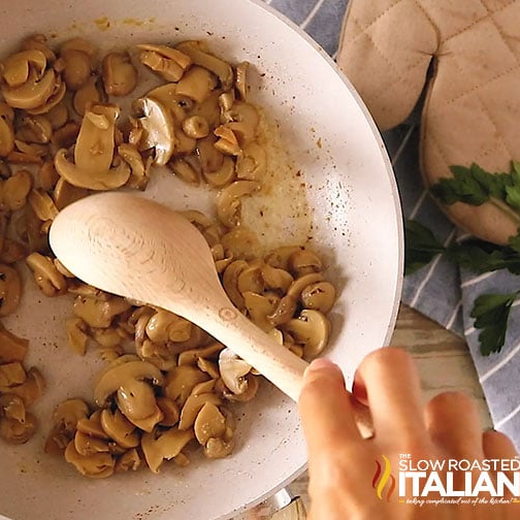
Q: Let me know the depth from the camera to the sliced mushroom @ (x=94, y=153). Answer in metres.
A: Roughly 0.662m from the viewpoint.
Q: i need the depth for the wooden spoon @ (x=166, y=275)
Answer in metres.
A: It's about 0.579m away.
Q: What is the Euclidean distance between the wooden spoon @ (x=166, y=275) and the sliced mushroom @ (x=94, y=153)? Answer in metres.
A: Best guess: 0.107m.
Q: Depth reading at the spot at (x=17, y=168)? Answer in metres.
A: 0.681m.
